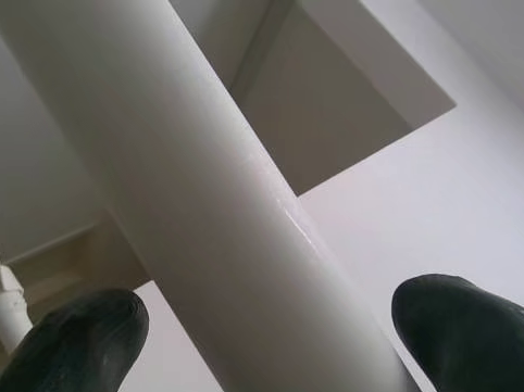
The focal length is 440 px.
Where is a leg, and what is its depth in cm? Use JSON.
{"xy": [245, 272], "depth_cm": 7.7}
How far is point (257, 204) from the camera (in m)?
0.079
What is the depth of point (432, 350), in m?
0.079
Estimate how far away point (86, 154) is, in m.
0.087
